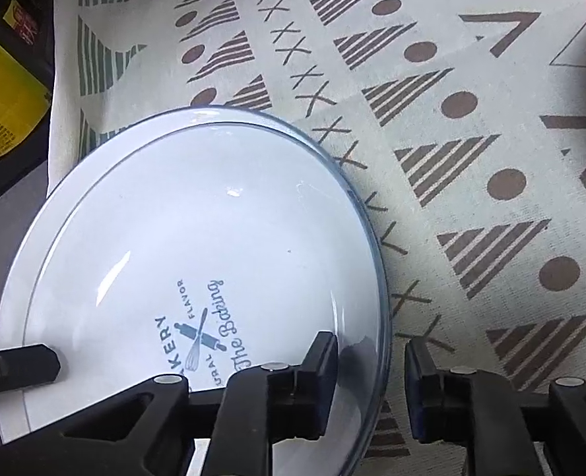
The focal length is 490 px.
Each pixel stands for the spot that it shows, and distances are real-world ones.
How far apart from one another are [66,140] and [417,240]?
0.704 feet

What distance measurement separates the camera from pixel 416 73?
230mm

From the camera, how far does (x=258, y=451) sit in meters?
0.068

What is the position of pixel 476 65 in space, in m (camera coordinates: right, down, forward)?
(0.087, -0.085, 0.218)

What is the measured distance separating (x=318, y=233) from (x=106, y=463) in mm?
122

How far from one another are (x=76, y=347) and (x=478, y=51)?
239mm

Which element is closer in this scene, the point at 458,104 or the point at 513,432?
the point at 513,432

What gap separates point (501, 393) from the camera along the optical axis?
83mm

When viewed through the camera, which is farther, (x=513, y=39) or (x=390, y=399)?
(x=513, y=39)

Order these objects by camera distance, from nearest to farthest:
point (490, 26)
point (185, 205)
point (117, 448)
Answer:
point (117, 448), point (185, 205), point (490, 26)

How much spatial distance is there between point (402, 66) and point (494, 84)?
49 millimetres

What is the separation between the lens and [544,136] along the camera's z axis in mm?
193

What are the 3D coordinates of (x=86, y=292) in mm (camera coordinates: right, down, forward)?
(-95, 25, 210)

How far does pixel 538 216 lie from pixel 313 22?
0.575ft

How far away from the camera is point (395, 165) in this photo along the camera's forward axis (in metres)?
0.215

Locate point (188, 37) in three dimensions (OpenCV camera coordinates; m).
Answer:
(-0.075, -0.135, 0.311)

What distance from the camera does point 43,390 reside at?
0.191 m

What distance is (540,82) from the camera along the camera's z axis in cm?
20.2

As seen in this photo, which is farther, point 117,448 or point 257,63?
point 257,63

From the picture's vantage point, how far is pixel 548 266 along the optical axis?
17.4 centimetres

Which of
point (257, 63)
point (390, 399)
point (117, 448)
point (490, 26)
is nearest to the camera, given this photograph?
point (117, 448)

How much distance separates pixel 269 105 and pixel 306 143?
9.6 cm

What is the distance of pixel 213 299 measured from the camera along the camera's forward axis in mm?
191
